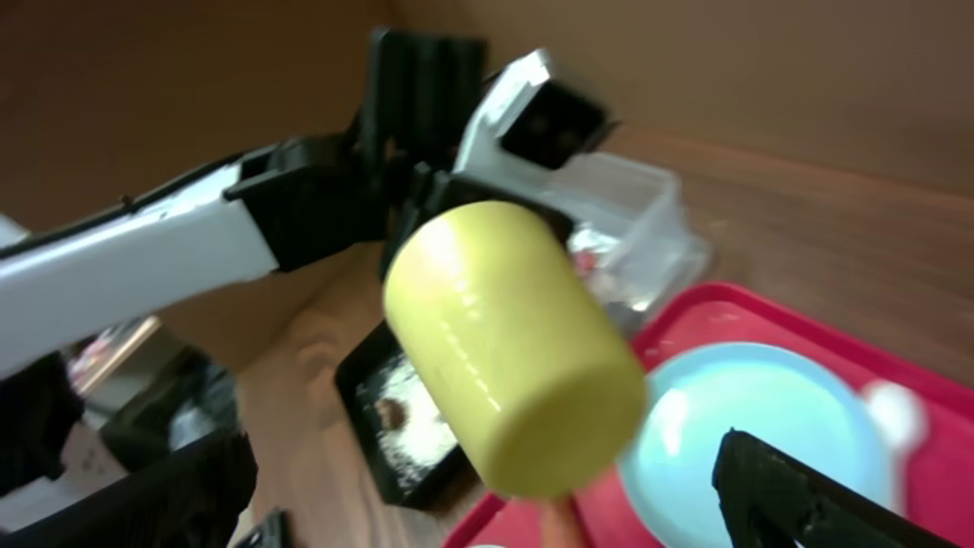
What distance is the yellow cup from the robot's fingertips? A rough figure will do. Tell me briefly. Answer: About 2 in from the yellow cup.
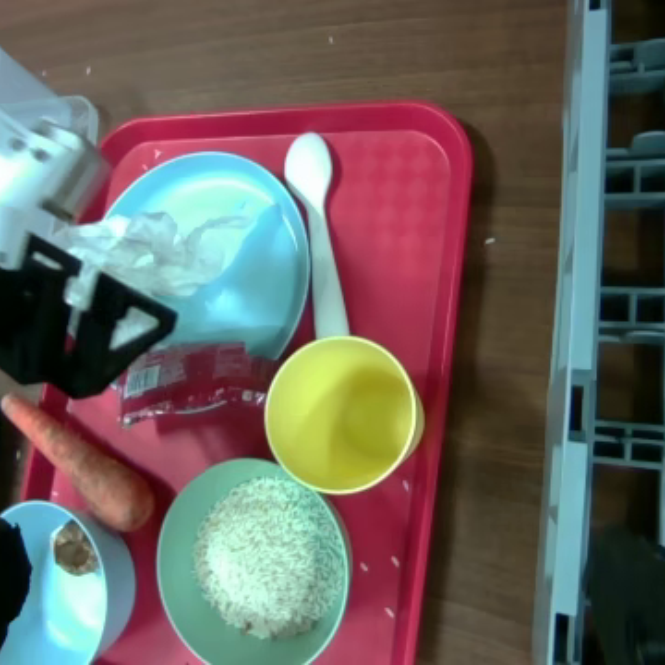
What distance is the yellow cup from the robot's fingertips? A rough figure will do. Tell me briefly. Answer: About 11 in from the yellow cup.
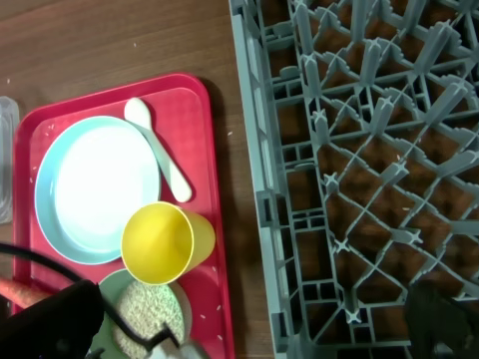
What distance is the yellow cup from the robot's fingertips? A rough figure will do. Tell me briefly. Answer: About 11 in from the yellow cup.
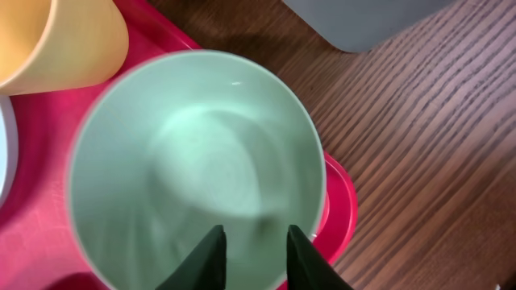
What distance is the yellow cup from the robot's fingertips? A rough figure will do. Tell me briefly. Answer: About 4 in from the yellow cup.
